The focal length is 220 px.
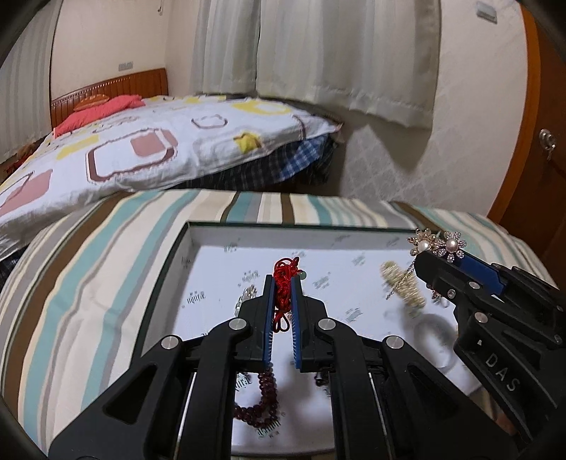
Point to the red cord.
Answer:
[283,280]

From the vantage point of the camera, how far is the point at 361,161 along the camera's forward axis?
87.1cm

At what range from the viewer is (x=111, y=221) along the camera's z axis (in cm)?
26.8

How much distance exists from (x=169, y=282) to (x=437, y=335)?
10.68 inches

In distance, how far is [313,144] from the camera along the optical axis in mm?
733

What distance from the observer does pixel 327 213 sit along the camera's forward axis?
1.019 ft

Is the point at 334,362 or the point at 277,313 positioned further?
the point at 277,313

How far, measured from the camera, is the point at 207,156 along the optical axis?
53.2cm

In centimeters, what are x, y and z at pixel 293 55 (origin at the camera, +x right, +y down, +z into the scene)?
(4.3, -74.2, 71.7)

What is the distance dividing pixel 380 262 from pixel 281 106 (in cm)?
85.5

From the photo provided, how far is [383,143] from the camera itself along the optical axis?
76.0 cm

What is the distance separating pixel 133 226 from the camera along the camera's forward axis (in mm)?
259

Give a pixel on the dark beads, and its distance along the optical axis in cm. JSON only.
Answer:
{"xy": [262, 407], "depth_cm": 11.1}

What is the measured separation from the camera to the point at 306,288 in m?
0.210

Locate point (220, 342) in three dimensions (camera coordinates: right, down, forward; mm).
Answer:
(-22, 40, 67)

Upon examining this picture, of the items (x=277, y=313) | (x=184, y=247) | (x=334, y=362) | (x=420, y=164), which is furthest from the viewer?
(x=420, y=164)

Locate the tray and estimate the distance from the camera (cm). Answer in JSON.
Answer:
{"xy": [212, 226], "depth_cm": 23.2}

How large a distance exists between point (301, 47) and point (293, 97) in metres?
0.240

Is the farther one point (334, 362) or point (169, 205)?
point (169, 205)

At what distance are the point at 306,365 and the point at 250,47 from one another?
129.9 cm
